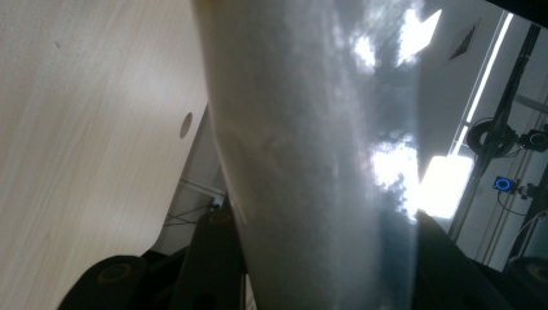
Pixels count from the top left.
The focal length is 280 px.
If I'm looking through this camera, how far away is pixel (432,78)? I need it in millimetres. 2570 millimetres
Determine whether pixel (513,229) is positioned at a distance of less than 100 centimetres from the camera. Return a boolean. false
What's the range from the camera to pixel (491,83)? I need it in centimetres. 228.7 centimetres
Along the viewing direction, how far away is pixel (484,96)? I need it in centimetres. 230.8 centimetres
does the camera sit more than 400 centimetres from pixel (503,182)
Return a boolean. false
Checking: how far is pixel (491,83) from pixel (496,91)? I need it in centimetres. 7.5 centimetres
